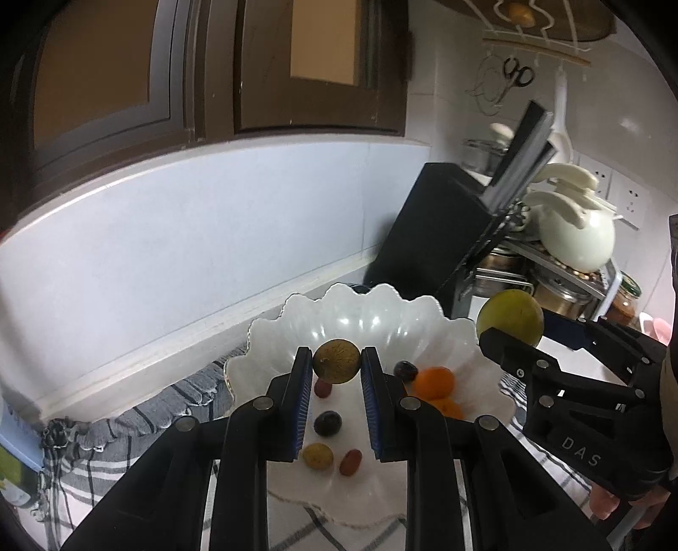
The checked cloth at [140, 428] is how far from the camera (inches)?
8.0 in
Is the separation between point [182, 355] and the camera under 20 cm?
No
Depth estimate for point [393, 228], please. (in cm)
34.8 cm
